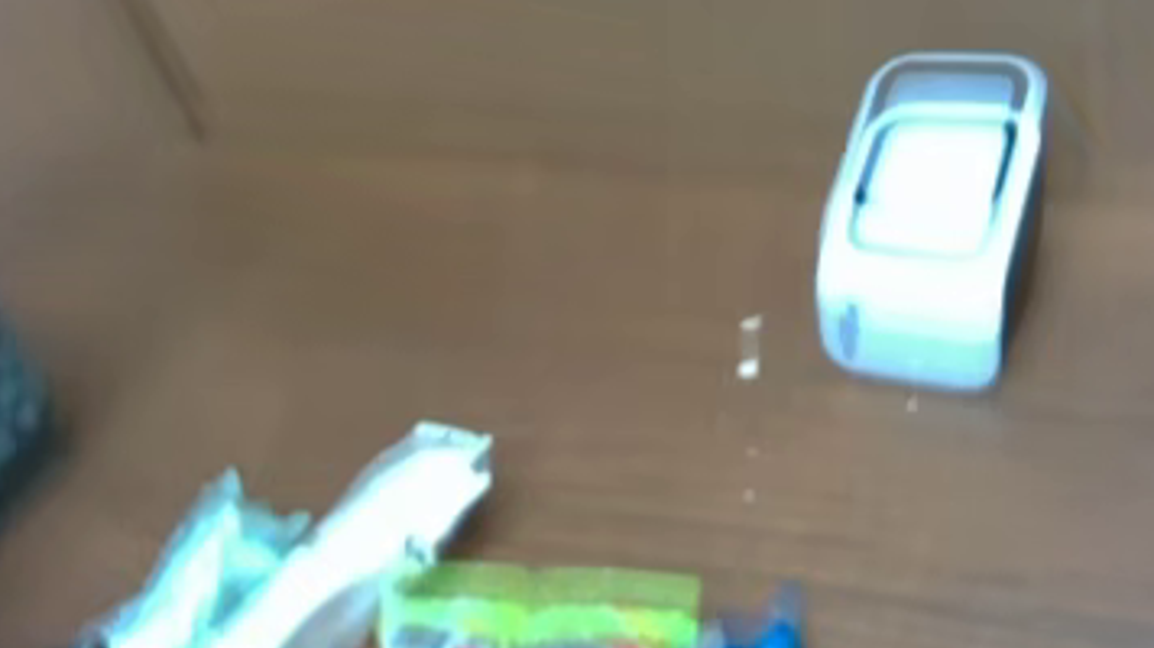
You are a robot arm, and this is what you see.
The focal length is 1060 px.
Input: Is the white rounded-square plastic scanner's pixel x-coordinate greater than half the image width?
Output: yes
Input: If every pixel's y were replaced by height minus y, which side would the white rounded-square plastic scanner land on, right or left?
Output: right
